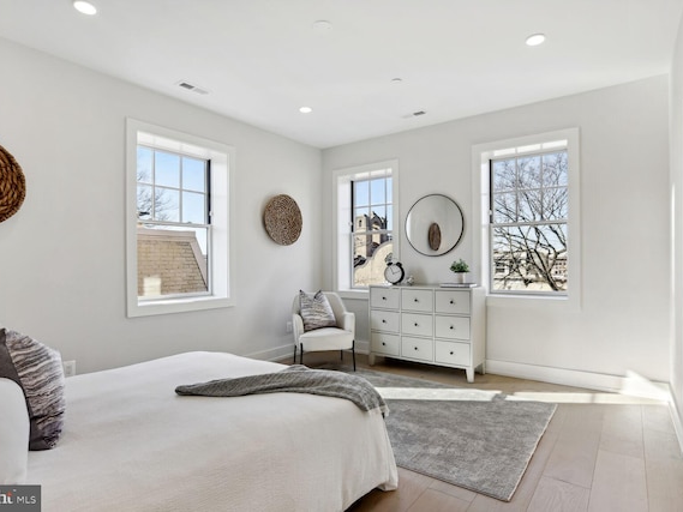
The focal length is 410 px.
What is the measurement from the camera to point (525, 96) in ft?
12.6

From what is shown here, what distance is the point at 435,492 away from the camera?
211cm

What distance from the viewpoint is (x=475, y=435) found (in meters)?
2.73

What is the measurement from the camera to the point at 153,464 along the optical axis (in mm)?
1340

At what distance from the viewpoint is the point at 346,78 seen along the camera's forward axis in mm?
3449

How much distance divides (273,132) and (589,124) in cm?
325

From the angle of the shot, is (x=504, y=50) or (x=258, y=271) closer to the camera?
(x=504, y=50)

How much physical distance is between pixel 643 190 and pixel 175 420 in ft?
12.7

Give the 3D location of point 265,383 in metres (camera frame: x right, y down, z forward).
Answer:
(-0.38, 0.64, 2.08)

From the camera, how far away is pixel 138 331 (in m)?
3.55

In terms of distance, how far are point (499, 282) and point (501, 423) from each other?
1.79 meters

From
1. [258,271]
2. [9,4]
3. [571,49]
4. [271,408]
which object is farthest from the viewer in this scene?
[258,271]

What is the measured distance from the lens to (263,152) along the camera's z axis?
477cm

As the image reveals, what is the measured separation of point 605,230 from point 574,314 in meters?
0.80

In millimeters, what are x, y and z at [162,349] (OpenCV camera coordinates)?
(-1609, 842, 3733)

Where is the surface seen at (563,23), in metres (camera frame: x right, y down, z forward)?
(1.43, -1.49, 2.66)

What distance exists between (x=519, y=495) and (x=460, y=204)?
2991 mm

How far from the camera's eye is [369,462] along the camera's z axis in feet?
6.42

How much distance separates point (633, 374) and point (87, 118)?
4930mm

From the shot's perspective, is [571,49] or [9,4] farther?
[571,49]

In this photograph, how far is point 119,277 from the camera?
3.42m

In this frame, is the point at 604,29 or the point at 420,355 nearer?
the point at 604,29

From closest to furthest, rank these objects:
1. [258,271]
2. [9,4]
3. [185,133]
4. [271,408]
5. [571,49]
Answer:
1. [271,408]
2. [9,4]
3. [571,49]
4. [185,133]
5. [258,271]
